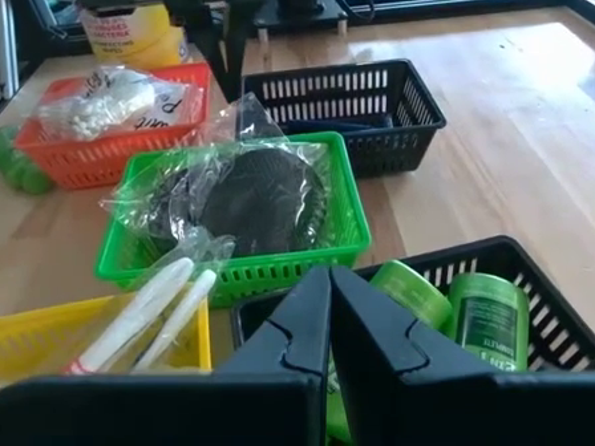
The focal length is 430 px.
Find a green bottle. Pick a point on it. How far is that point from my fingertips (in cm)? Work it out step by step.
Where the fingertips would meet: pixel (334, 280), depth: about 10.9 cm
Green bottle: pixel (489, 325), depth: about 19.5 cm
Forward = object depth - fingertip depth = 19.5 - 10.9 = 8.6 cm
Right of the fingertips: about 7.9 cm
Down from the fingertips: about 3.5 cm
Straight-line distance = sqrt(forward^2 + right^2 + down^2) = sqrt(8.6^2 + 7.9^2 + 3.5^2) = 12.2 cm
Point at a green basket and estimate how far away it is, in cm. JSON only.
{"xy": [259, 274], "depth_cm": 24.1}
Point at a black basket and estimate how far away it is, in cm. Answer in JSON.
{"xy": [373, 93], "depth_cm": 40.1}
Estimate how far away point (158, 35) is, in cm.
45.8
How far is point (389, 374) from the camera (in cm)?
6.1
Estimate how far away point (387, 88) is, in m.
0.40
